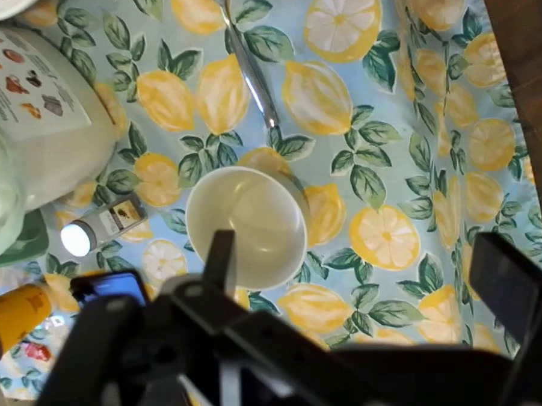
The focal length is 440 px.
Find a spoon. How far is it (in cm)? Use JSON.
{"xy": [248, 68], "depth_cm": 47.7}
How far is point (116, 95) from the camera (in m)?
0.561
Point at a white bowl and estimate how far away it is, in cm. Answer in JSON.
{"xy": [254, 224], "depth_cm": 53.1}
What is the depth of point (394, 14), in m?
0.426
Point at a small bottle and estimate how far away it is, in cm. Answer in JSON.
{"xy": [110, 221], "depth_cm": 55.0}
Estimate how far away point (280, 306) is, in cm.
57.3
